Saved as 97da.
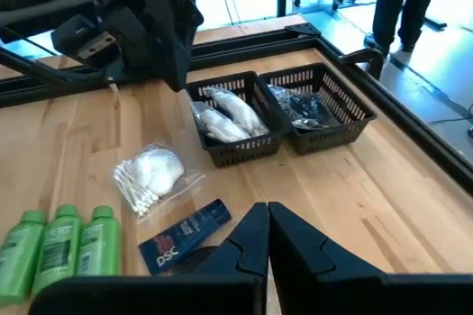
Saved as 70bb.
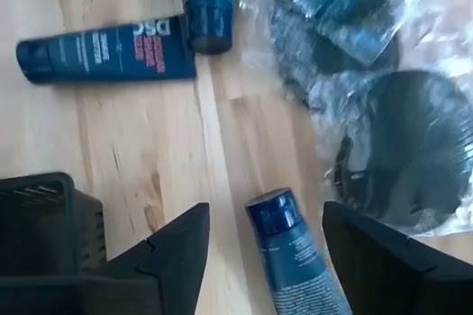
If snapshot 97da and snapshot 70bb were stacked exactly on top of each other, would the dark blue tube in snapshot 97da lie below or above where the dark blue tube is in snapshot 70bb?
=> Below
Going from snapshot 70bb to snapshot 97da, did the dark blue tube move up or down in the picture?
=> Down
